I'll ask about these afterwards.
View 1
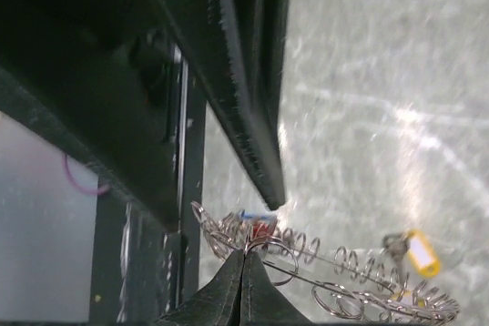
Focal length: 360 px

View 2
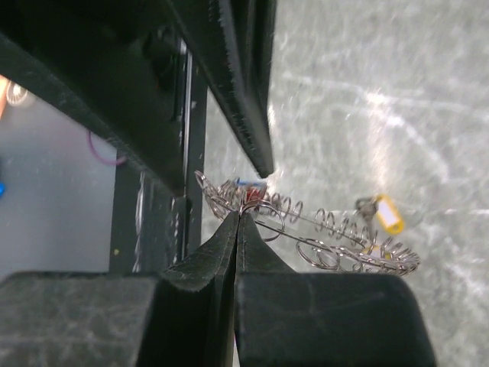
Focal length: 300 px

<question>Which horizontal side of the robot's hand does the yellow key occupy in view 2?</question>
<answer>Right</answer>
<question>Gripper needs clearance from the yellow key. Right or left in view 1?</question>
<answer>Left</answer>
